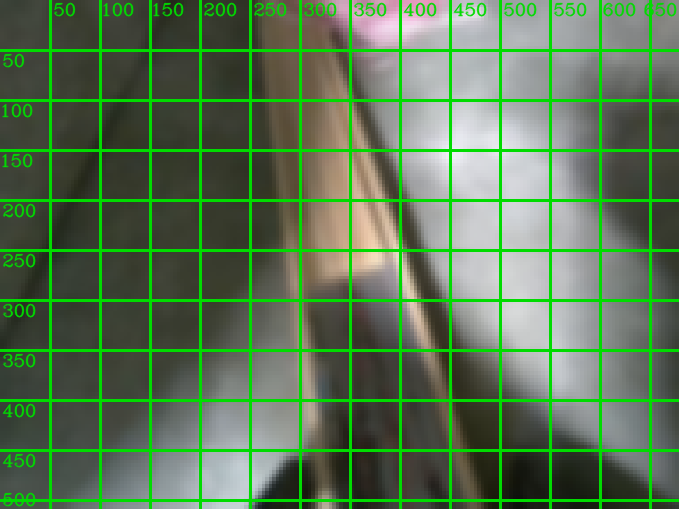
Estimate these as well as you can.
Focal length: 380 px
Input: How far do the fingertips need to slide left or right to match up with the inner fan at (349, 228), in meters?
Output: 0.013 m to the left, approximately.
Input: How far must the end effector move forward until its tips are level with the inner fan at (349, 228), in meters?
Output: That'd be 0.032 m.
